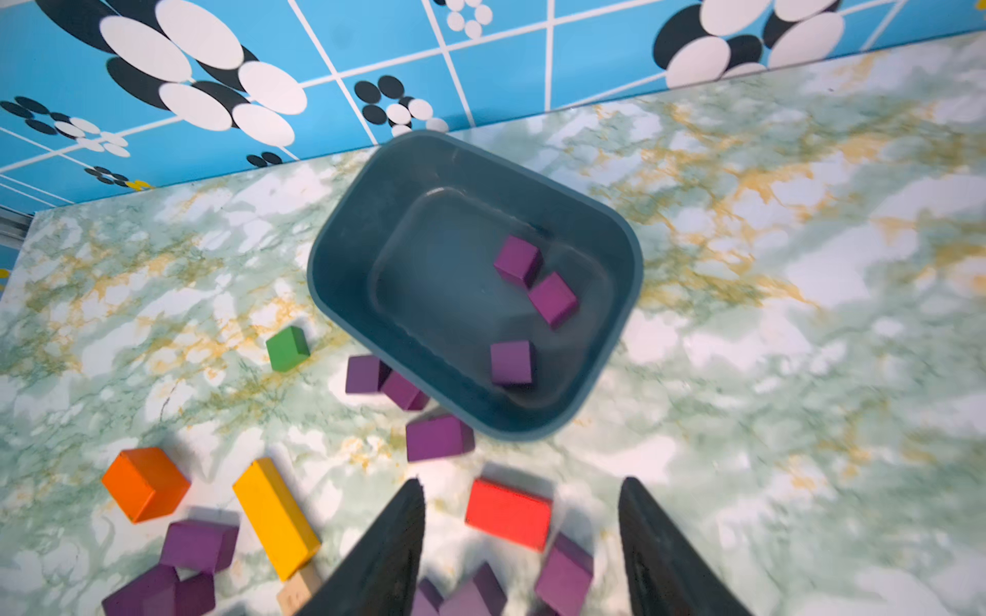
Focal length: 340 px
For a viewer looking at a mirror reflection of this photo, which item sits on the right-hand side, the purple cube at column 518, row 262 or the purple brick at column 200, row 542? Answer: the purple brick
If a sheet were pulled sideways across the picture so it covered the purple brick at column 200, row 542 before the purple bar at column 439, row 437, which side would it come from, right or left? Answer: left
